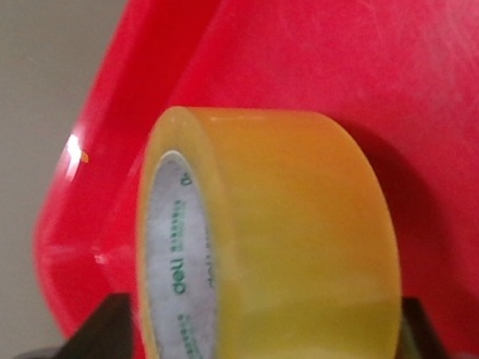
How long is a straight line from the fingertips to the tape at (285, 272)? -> Distance is 5.6 cm.
